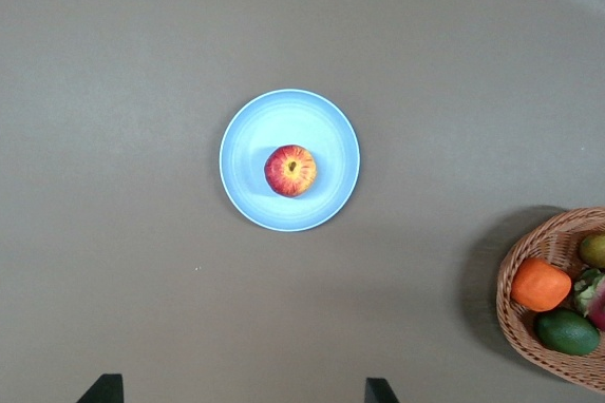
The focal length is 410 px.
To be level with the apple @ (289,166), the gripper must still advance 0.39 meters.
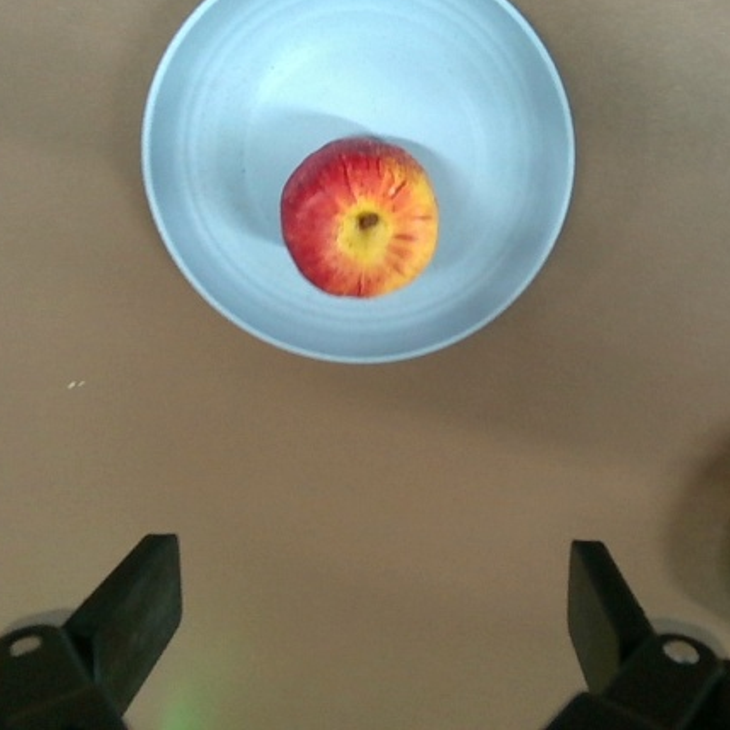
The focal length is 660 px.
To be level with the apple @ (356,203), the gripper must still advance 0.12 meters.
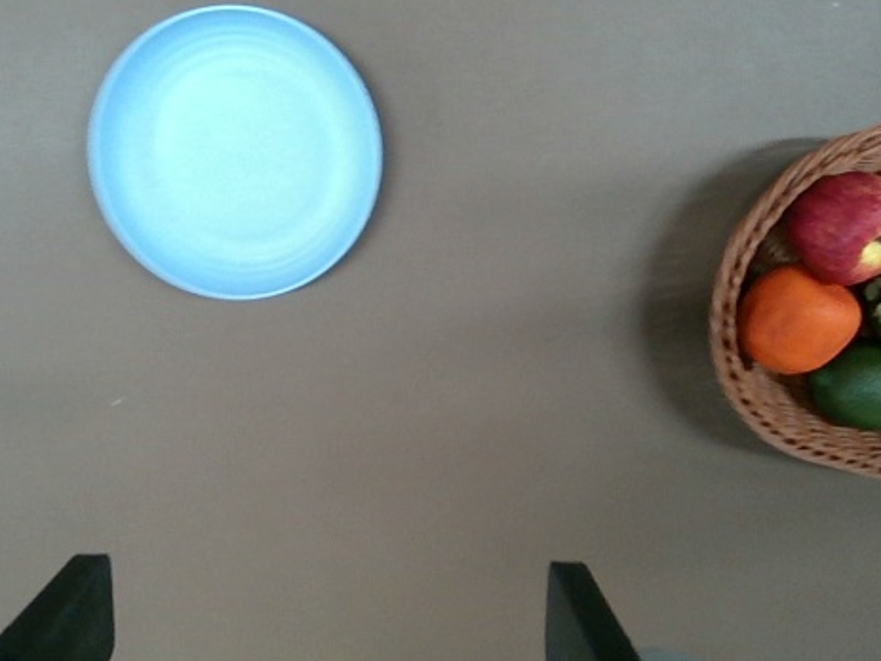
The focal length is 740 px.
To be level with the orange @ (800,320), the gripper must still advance 0.33 meters.
